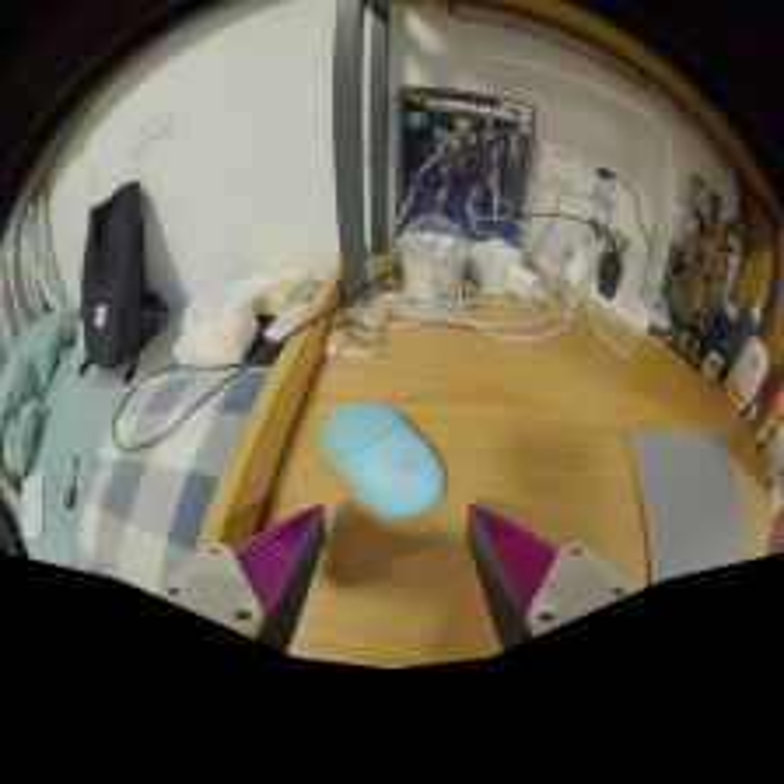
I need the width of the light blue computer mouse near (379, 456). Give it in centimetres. About 5.9 centimetres.
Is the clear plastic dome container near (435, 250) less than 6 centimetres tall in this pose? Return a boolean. False
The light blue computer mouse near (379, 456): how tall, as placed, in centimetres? About 3.3 centimetres.
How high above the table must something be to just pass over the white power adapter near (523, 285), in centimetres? About 4.7 centimetres.
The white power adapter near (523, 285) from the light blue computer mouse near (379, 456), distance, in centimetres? About 31.7 centimetres.
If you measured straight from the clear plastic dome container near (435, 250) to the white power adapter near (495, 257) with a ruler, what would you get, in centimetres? About 10.5 centimetres.
